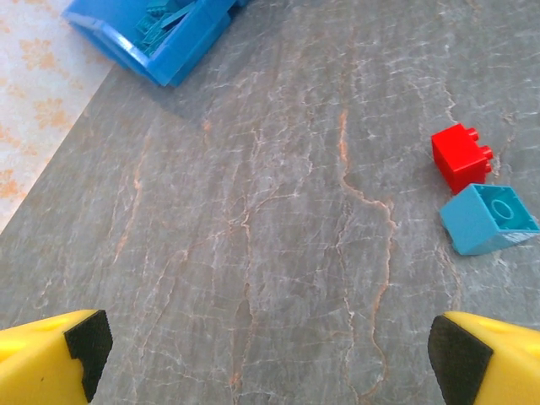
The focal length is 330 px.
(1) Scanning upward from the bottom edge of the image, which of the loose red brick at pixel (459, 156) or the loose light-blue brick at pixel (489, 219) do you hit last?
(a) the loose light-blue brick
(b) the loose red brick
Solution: (b)
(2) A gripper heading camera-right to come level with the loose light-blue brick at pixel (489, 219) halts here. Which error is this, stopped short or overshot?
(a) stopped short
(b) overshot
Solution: (a)
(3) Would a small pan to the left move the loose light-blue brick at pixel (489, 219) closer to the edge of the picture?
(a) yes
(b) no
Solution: (a)
